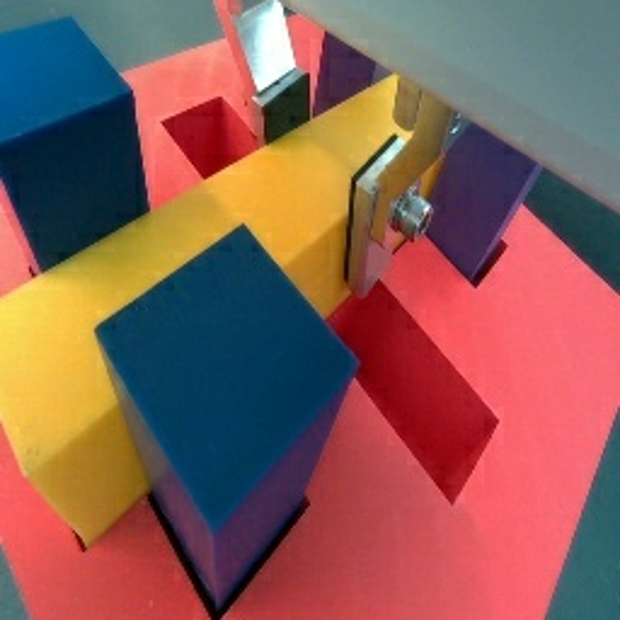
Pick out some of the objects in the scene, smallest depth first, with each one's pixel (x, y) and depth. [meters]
1. blue rectangular block: [231, 386]; 0.056 m
2. blue rectangular block: [71, 168]; 0.084 m
3. purple rectangular block: [483, 180]; 0.143 m
4. purple rectangular block: [345, 71]; 0.170 m

